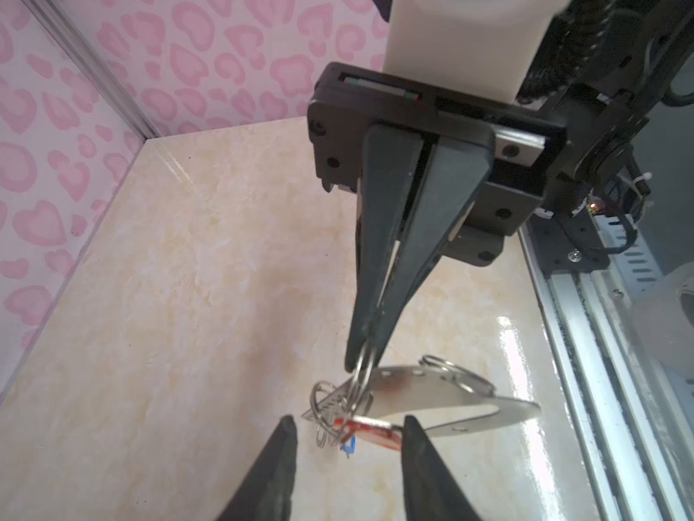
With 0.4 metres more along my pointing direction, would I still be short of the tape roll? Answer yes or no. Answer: no
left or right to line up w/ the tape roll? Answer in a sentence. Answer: Relative to the gripper, the tape roll is on the right.
